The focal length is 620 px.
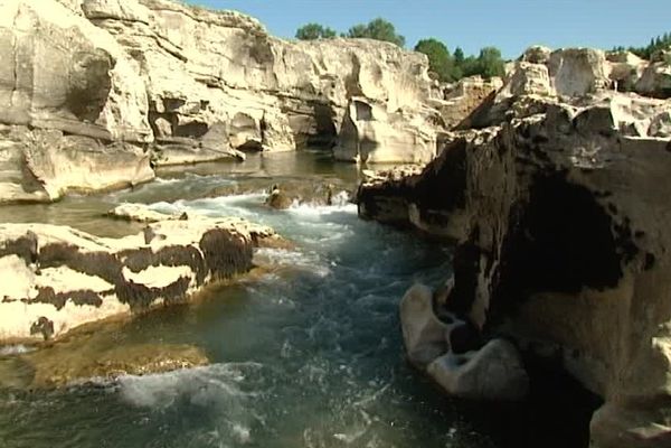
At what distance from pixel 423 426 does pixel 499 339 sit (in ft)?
5.22

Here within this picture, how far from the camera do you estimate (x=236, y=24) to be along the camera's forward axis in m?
37.7

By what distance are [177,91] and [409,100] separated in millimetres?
22415

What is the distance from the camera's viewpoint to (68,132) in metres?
17.9

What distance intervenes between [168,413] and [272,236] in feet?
25.3

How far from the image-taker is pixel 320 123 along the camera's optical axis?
43.2 meters

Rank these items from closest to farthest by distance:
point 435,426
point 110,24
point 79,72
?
point 435,426 → point 79,72 → point 110,24

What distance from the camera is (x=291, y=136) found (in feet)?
130

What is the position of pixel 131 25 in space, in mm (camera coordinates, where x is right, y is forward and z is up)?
(-9009, 27375, 8762)

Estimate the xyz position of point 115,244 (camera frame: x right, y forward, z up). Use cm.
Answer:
(-354, 998, -33)

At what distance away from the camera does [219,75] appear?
118ft

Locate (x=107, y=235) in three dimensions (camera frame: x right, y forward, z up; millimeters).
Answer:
(-4716, 12852, -243)

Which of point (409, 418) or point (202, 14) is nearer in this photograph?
point (409, 418)

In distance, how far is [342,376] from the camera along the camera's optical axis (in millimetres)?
7953

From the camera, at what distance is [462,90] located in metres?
44.3

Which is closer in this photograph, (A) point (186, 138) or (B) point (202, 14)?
(A) point (186, 138)

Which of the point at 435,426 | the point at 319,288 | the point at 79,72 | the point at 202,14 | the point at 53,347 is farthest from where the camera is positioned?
the point at 202,14

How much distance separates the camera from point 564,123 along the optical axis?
7.15 meters

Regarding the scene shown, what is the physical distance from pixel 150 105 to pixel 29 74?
11.5 metres

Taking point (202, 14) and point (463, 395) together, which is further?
point (202, 14)

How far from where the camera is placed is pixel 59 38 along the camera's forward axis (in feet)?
54.5

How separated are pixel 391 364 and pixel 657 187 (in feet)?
13.4

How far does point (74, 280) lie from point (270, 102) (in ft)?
101
